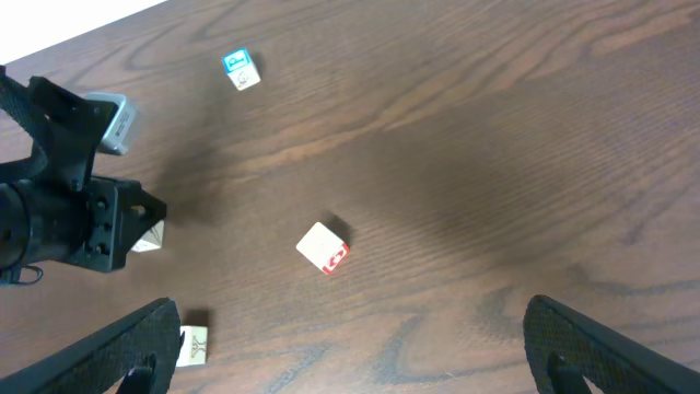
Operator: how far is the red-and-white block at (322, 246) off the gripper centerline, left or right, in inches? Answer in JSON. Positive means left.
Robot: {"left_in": 0.9}
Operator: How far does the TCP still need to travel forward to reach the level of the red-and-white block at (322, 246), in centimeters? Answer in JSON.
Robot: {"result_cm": 18.3}
